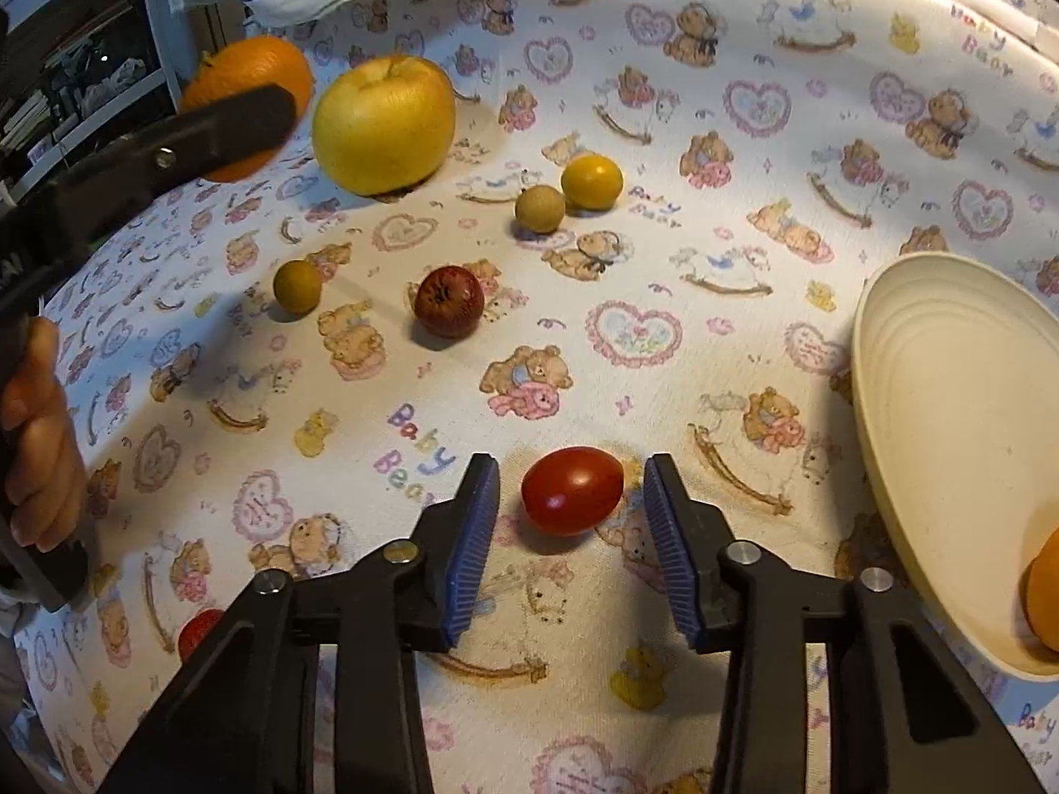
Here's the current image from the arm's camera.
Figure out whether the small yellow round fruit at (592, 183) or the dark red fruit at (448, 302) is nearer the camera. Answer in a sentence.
The dark red fruit is closer to the camera.
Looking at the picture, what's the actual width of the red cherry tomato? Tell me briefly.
roughly 1.1 inches
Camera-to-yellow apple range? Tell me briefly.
Depth: 7.8 inches.
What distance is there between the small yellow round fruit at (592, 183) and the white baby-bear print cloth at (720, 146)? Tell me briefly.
About 3.1 inches, straight-line.
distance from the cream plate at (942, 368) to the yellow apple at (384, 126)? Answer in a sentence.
That's roughly 11.2 inches.
